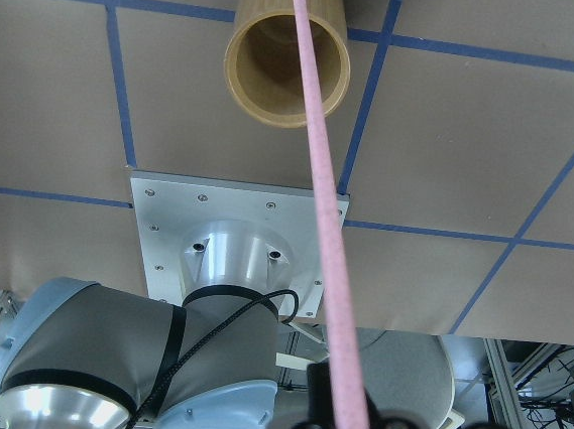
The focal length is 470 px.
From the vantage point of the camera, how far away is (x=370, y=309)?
0.715 metres

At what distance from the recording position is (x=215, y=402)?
43.9 cm

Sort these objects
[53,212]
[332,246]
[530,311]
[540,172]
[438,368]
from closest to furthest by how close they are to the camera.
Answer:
[332,246], [540,172], [53,212], [530,311], [438,368]

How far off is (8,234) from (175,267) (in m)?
0.217

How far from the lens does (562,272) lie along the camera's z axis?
0.630m

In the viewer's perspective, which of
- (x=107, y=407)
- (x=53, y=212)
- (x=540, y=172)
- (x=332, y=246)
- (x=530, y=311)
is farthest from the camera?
(x=530, y=311)

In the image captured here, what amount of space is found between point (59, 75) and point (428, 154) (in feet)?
1.232

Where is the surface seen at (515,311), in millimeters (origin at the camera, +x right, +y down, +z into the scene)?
(353, 150, 704)

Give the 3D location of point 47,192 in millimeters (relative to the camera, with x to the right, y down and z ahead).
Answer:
(-283, -26, 563)

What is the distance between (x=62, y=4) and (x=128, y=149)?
0.155m

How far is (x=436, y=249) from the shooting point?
1.993 feet

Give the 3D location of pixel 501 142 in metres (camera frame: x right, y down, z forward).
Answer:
(0.224, -0.075, 0.480)

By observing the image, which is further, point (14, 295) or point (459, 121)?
point (14, 295)

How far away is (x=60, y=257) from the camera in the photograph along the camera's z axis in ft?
2.134

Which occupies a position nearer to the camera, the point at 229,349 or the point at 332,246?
the point at 332,246

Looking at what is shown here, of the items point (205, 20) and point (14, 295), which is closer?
point (205, 20)

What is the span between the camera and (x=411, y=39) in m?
0.407

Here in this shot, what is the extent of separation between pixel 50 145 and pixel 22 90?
67 millimetres

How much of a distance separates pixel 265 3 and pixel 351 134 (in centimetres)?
22.1

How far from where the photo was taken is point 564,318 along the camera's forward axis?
0.713m

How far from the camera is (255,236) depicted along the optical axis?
57.3cm

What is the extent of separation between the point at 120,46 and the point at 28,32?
0.080 meters

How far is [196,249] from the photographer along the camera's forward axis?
1.922ft
